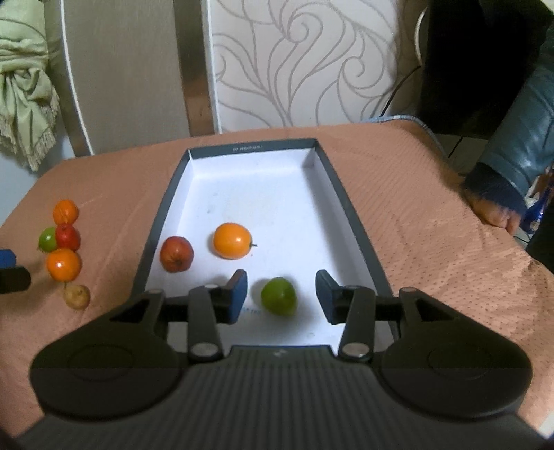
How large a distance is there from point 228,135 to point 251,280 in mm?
329

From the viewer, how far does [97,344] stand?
0.160 ft

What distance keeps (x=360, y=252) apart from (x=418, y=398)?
0.554ft

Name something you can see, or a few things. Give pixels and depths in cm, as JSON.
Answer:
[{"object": "green fruit", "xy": [279, 296], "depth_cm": 17.2}, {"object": "table", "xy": [432, 242], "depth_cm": 23.7}, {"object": "shallow box", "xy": [332, 180], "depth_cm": 26.7}, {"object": "white box", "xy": [263, 180], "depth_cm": 32.4}]

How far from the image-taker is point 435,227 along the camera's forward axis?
254 millimetres

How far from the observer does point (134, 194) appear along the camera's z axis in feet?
1.025

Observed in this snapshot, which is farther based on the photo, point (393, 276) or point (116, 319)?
point (393, 276)

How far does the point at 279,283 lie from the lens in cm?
17.8

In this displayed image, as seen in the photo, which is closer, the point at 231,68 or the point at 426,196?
the point at 426,196

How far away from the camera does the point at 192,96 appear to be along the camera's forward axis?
45.9 cm

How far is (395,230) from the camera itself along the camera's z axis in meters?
0.253

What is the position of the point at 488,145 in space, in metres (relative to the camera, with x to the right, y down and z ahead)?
(0.295, -0.099, 0.270)

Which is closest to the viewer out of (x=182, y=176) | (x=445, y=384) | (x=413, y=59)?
(x=445, y=384)

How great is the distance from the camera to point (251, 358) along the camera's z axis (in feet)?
0.179

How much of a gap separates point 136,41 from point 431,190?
1.942 feet

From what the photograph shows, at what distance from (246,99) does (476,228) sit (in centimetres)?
51.2

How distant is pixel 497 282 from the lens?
0.188m

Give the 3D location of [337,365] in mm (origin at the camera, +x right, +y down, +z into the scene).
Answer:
(13, 35, 52)
